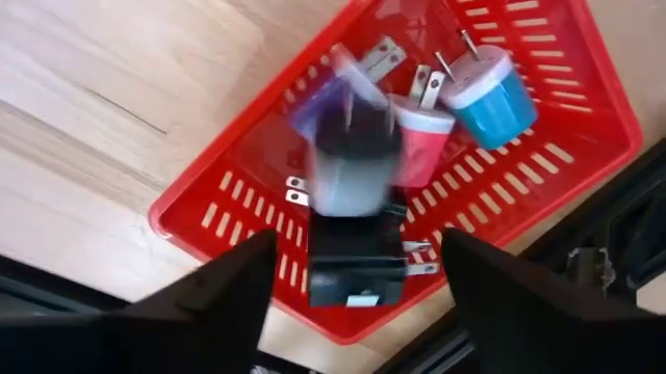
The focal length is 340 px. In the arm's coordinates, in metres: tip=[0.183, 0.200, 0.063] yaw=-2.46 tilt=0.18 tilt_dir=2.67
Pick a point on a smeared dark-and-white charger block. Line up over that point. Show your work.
Smeared dark-and-white charger block: at (353, 167)
Spot straight below the gripper: (358, 215)
Offset right in the picture ≈ -0.003 m
Offset up in the picture ≈ 0.019 m
Picture right, in the arm's axes = (cos(yaw), sin(yaw)) = (cos(-2.46), sin(-2.46)) = (-0.777, -0.630)
Picture up, in the arm's axes = (-sin(yaw), cos(yaw)) = (0.630, -0.777)
Move = offset right × picture right + offset up × picture up = -0.003 × (-0.777, -0.630) + 0.019 × (0.630, -0.777) = (0.014, -0.013) m
New position = tip + move = (0.183, 0.200) + (0.014, -0.013) = (0.197, 0.187) m
Distance to move = √(0.014² + (-0.013)²) = 0.019 m
Lined up already (within 0.02 m)? 0.019 < 0.02, so yes
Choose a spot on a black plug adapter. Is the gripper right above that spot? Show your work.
Black plug adapter: at (356, 272)
Spot straight below the gripper: (358, 215)
Offset right in the picture ≈ -0.001 m
Offset up in the picture ≈ -0.016 m
Picture right, in the arm's axes = (cos(yaw), sin(yaw)) = (cos(-2.46), sin(-2.46)) = (-0.777, -0.630)
Picture up, in the arm's axes = (-sin(yaw), cos(yaw)) = (0.630, -0.777)
Move = offset right × picture right + offset up × picture up = -0.001 × (-0.777, -0.630) + (-0.016) × (0.630, -0.777) = (-0.009, 0.013) m
New position = tip + move = (0.183, 0.200) + (-0.009, 0.013) = (0.174, 0.213) m
Distance to move = √((-0.009)² + 0.013²) = 0.016 m
Lined up (within 0.02 m)? 0.016 < 0.02, so yes
